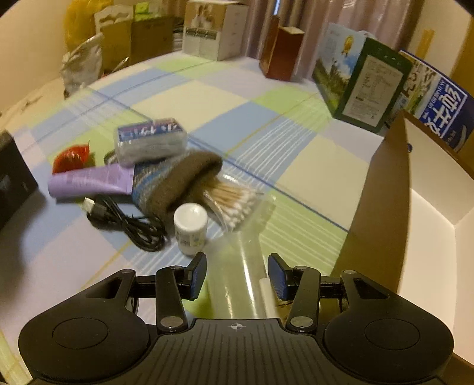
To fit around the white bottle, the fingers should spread 1.0 inches.
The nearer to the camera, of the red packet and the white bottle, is the white bottle.
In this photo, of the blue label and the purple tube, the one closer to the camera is the purple tube.
